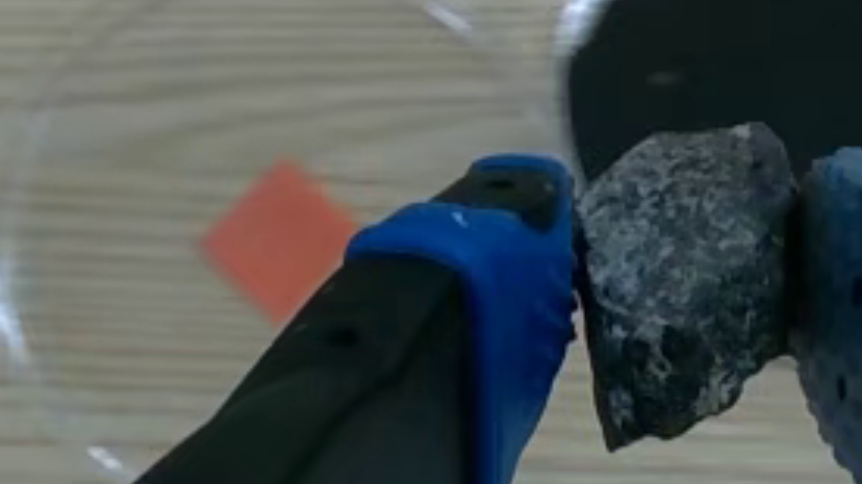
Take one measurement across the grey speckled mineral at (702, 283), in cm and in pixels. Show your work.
Actual span ≈ 2.3 cm
Edge pixels: (583, 296), (788, 275)
Span in pixels = √((788 - 583)² + (296 - 275)²) = 206 px
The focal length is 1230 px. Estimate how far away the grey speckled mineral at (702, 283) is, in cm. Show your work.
Distance = focal length × actual span / span in pixels = 1230 × 2.3 / 206 = 13.7 cm
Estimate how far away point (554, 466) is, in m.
0.200
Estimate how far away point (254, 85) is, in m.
0.209
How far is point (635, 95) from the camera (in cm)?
21.0
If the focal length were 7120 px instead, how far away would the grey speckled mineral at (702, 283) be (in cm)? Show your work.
Distance = focal length × actual span / span in pixels = 7120 × 2.3 / 206 = 79.5 cm
